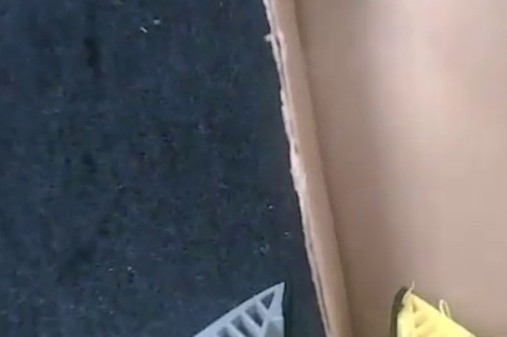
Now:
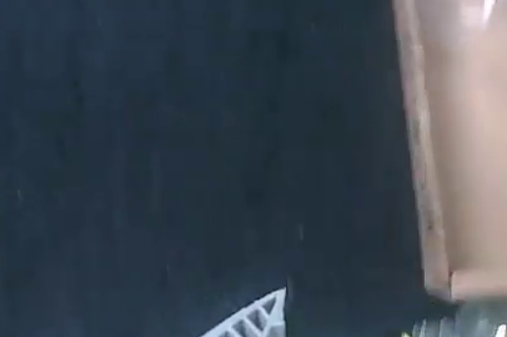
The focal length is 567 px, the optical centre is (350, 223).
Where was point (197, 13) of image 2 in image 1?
out of view
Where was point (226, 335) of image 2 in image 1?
on the gripper
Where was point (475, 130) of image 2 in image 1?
[410, 137]
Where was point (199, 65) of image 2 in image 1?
out of view
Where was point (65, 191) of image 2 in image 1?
out of view
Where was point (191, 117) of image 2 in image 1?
out of view
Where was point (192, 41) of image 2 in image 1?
out of view
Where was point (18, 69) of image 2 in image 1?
out of view
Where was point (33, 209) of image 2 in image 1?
out of view
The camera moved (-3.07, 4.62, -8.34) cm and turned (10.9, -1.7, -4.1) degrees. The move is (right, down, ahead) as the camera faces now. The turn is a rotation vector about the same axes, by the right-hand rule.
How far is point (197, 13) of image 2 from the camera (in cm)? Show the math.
Same point in image 1: out of view, so can't triangulate
Estimated depth ≈ 23.8 cm
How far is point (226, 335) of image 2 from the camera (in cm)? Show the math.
Same point in image 1: it moves with the camera, so can't triangulate
Estimated depth ≈ 11.2 cm
